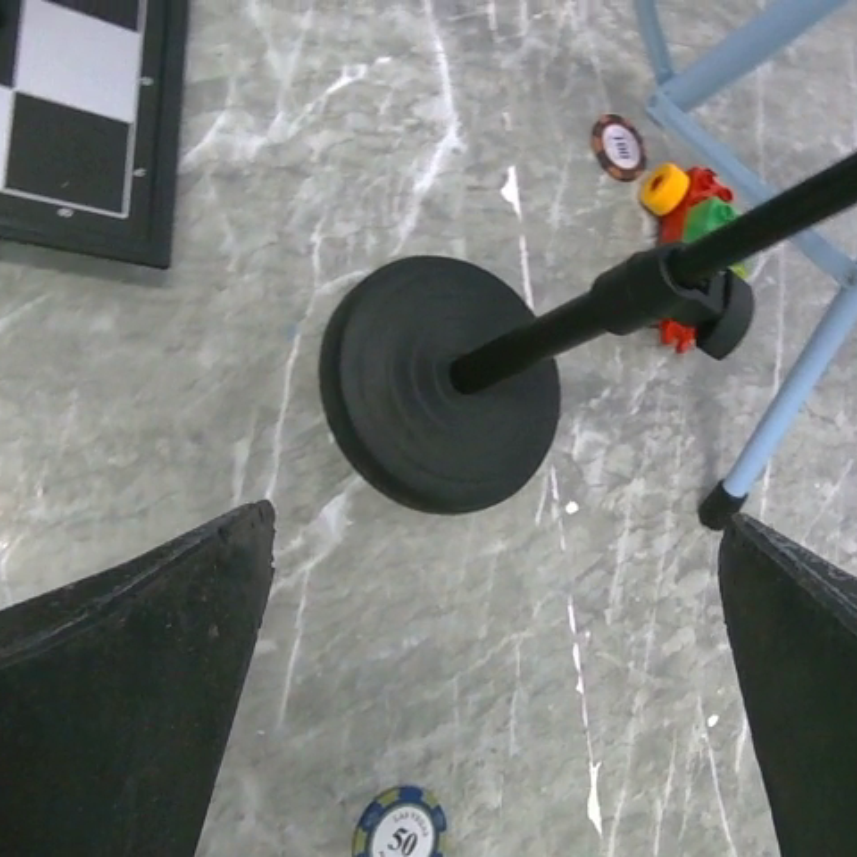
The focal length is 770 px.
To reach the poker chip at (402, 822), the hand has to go left.
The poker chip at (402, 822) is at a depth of 302 mm.
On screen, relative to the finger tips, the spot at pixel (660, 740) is lower.
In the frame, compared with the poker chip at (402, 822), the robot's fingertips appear higher.
